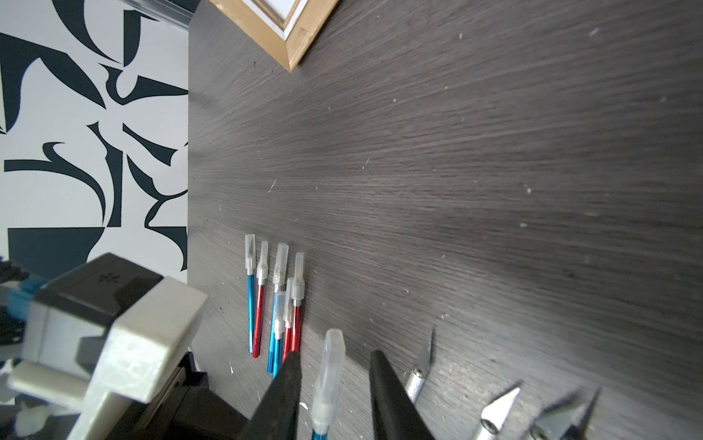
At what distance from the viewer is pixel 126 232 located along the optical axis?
0.562m

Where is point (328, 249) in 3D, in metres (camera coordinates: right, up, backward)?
(-0.010, -0.023, -0.213)

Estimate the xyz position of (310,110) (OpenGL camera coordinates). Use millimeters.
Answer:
(-28, 95, -227)

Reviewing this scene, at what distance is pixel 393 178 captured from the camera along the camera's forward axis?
0.530 ft

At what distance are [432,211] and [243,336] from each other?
1.045 ft

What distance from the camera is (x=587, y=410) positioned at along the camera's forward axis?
9.6cm

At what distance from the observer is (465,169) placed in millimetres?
127

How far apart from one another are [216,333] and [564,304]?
0.483 metres

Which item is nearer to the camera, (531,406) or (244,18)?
(531,406)

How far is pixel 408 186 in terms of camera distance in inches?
6.02

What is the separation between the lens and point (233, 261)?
1.234ft

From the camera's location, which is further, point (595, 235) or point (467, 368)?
point (467, 368)

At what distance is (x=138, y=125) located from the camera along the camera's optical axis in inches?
21.94

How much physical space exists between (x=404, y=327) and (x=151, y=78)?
0.726m

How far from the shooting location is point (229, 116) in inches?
15.04

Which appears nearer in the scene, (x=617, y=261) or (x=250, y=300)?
(x=617, y=261)

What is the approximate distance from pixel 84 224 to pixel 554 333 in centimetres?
75.4

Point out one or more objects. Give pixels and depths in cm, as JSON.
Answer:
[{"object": "dark motor housing", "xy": [108, 276], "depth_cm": 9.6}]
